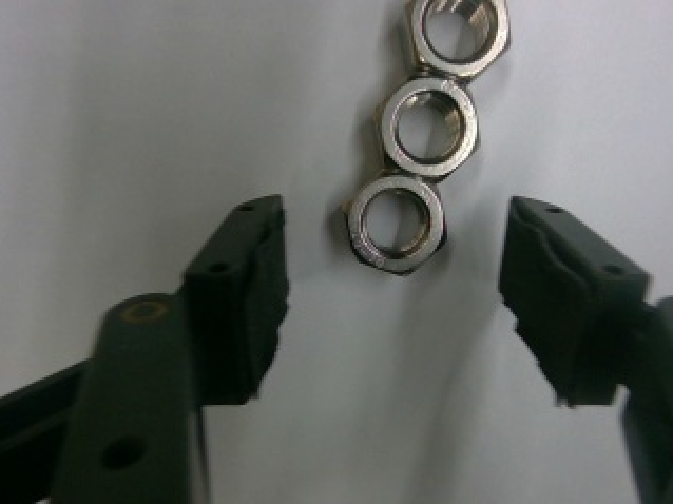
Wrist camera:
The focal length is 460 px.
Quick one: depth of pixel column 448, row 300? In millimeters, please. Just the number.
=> 110
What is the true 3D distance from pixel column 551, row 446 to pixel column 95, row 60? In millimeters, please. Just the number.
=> 144
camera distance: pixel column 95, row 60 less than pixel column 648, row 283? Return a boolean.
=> False
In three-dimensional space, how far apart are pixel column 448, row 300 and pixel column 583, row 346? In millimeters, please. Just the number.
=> 43
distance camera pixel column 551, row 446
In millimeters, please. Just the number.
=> 116
